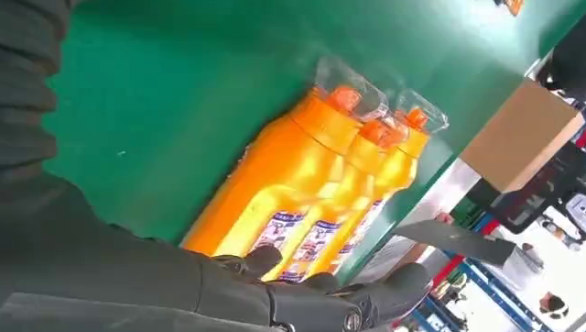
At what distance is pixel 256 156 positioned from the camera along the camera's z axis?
0.960ft

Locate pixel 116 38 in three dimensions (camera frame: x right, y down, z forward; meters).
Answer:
(-0.080, -0.058, 0.190)

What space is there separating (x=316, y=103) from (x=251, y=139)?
0.195ft

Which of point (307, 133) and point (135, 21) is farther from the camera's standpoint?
point (307, 133)

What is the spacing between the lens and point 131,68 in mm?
204

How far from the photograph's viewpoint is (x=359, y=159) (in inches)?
13.78

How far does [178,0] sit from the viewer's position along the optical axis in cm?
19.7

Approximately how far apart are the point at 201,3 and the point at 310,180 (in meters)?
0.139

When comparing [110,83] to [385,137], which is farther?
[385,137]

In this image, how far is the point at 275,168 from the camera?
285 millimetres

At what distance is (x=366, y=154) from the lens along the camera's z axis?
0.352 meters

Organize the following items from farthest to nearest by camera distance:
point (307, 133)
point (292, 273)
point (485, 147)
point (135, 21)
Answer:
point (485, 147), point (292, 273), point (307, 133), point (135, 21)

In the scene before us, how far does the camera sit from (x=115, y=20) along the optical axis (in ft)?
0.604

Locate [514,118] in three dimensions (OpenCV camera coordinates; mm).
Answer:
(439, -94, 751)

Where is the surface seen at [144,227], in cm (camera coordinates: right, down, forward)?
(-10.6, 4.5, 29.2)

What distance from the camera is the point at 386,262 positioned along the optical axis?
110.0 cm

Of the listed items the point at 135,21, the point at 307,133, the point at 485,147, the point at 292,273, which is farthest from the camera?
the point at 485,147

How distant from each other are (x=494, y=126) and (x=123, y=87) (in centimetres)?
75.3

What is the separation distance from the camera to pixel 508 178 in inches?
29.68

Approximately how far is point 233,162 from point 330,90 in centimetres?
9.3
